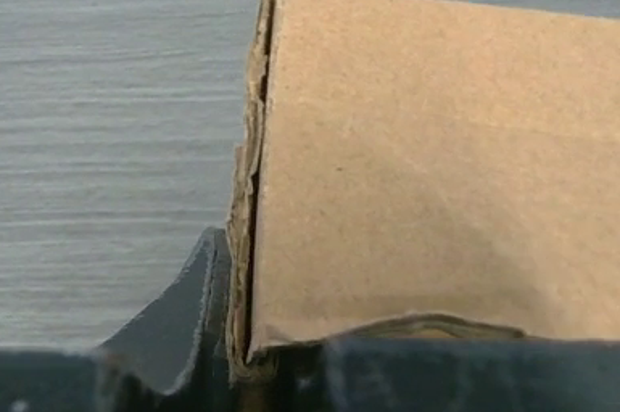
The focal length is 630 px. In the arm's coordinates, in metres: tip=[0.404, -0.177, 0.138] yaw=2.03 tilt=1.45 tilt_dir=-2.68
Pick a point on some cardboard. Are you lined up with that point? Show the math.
Cardboard: pixel (461, 169)
Where the gripper would land, going straight down: (259, 384)
Offset right in the image: about 0.032 m
Offset up in the image: about -0.017 m (measured in the arm's xy plane; from this camera angle, the point appears above the landing spot)
Image right, in the arm's axes = (cos(yaw), sin(yaw)) = (cos(2.03), sin(2.03)) = (-0.443, 0.896)
Image up, in the arm's axes = (-sin(yaw), cos(yaw)) = (-0.896, -0.443)
Move = offset right * image right + offset up * image up = 0.032 * (-0.443, 0.896) + (-0.017) * (-0.896, -0.443) = (0.001, 0.036) m
Goal = tip + move = (0.404, -0.177) + (0.001, 0.036) = (0.405, -0.141) m
Distance to move = sqrt(0.001^2 + 0.036^2) = 0.036 m
Lined up (within 0.02 m)? 0.036 >= 0.02, so no
